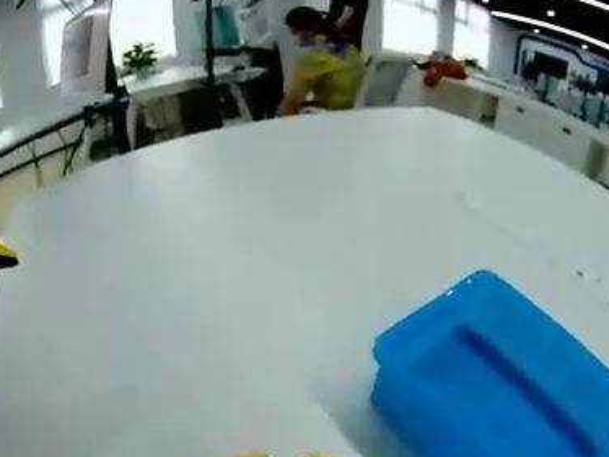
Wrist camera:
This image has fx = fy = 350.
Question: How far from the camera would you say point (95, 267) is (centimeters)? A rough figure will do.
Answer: Point (95, 267) sits about 30 centimeters away.

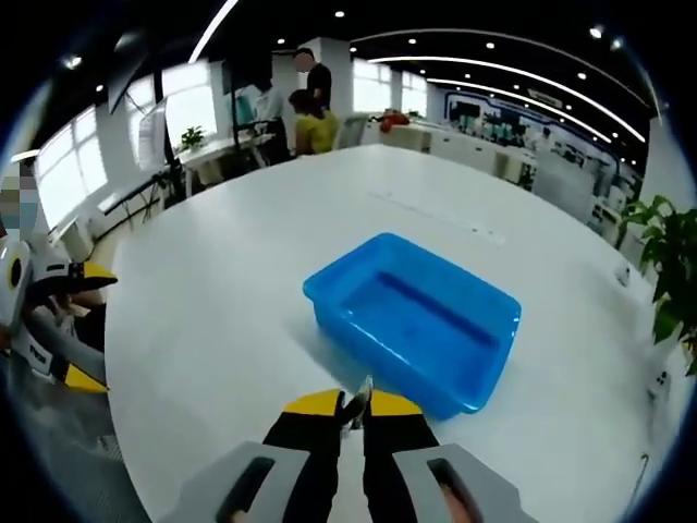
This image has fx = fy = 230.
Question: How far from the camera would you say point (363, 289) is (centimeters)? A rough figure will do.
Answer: Point (363, 289) sits about 25 centimeters away.

